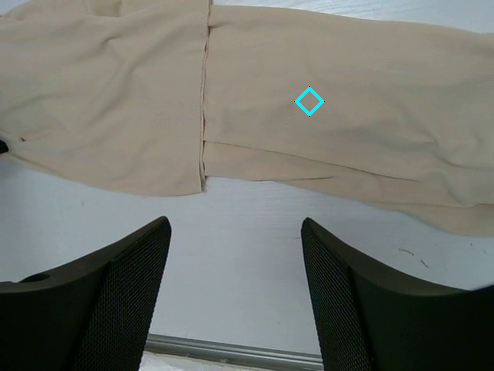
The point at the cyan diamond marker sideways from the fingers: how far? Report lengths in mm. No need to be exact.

Right by 65 millimeters

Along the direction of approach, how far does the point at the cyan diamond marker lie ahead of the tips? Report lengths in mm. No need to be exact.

169 millimeters

